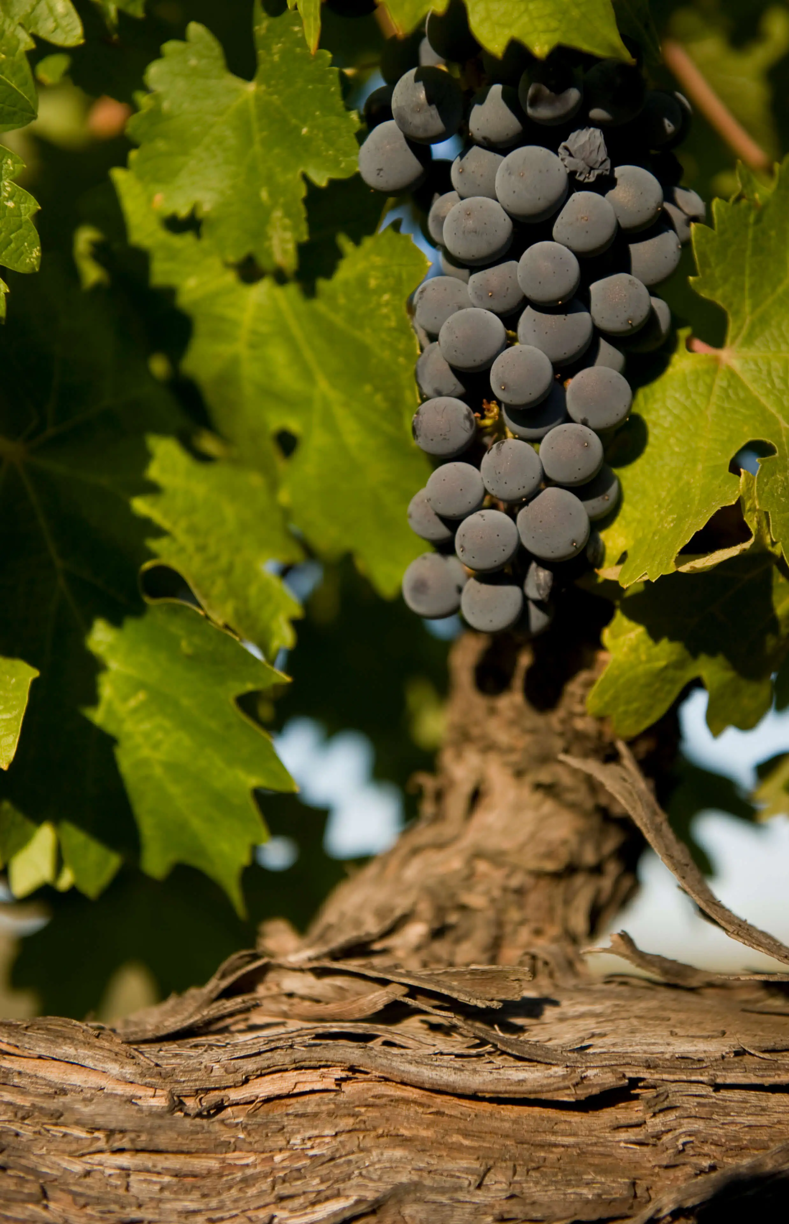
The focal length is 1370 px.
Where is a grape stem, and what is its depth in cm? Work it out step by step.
Pixel: (713, 107)
Endpoints: (663, 40), (765, 171)
Size in pixels = √((765 − 663)² + (171 − 40)²) = 166 px
True size ≈ 4.1 cm
Depth = focal length × true size / size in pixels = 1370 × 4.1 / 166 = 33.8 cm
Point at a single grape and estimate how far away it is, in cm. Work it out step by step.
Pixel: (531, 184)
Endpoints: (531, 145), (531, 223)
Size in pixels = 223 − 145 = 78 px
True size ≈ 1.4 cm
Depth = focal length × true size / size in pixels = 1370 × 1.4 / 78 = 24.6 cm
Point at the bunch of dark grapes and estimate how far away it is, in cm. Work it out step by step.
Pixel: (525, 299)
Endpoints: (510, 627), (535, 59)
Size in pixels = √((535 − 510)² + (627 − 59)²) = 569 px
True size ≈ 10.4 cm
Depth = focal length × true size / size in pixels = 1370 × 10.4 / 569 = 25.0 cm
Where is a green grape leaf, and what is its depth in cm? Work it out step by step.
Pixel: (307, 381)
Endpoints: (124, 171), (417, 550)
Size in pixels = √((417 − 124)² + (550 − 171)²) = 479 px
True size ≈ 10.7 cm
Depth = focal length × true size / size in pixels = 1370 × 10.7 / 479 = 30.6 cm
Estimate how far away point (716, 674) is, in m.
0.279
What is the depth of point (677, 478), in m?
0.259
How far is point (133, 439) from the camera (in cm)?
30.4
